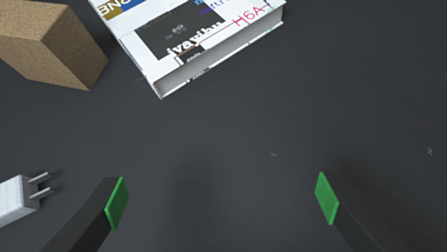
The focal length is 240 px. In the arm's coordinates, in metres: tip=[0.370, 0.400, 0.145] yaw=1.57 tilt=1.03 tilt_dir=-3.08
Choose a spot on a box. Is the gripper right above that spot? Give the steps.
Box: at (49, 44)
Going straight down, the gripper lands at: (230, 205)
Offset right in the picture: about -0.126 m
Offset up in the picture: about 0.110 m
Picture right, in the arm's axes = (cos(yaw), sin(yaw)) = (cos(1.57), sin(1.57)) = (0.001, 1.000)
Picture up, in the arm's axes = (-sin(yaw), cos(yaw)) = (-1.000, 0.001)
Move = offset right * picture right + offset up * picture up = -0.126 * (0.001, 1.000) + 0.110 * (-1.000, 0.001) = (-0.110, -0.126) m
Goal = tip + move = (0.370, 0.400) + (-0.110, -0.126) = (0.260, 0.274) m
Length of the move = sqrt((-0.110)^2 + (-0.126)^2) = 0.167 m
Lined up (within 0.02 m)? 0.167 >= 0.02, so no
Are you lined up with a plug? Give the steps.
Plug: at (21, 197)
Going straight down, the gripper lands at: (230, 205)
Offset right in the picture: about -0.143 m
Offset up in the picture: about 0.009 m
Picture right, in the arm's axes = (cos(yaw), sin(yaw)) = (cos(1.57), sin(1.57)) = (0.001, 1.000)
Picture up, in the arm's axes = (-sin(yaw), cos(yaw)) = (-1.000, 0.001)
Move = offset right * picture right + offset up * picture up = -0.143 * (0.001, 1.000) + 0.009 * (-1.000, 0.001) = (-0.009, -0.143) m
Goal = tip + move = (0.370, 0.400) + (-0.009, -0.143) = (0.361, 0.257) m
Length of the move = sqrt((-0.009)^2 + (-0.143)^2) = 0.143 m
Lined up (within 0.02 m)? 0.143 >= 0.02, so no
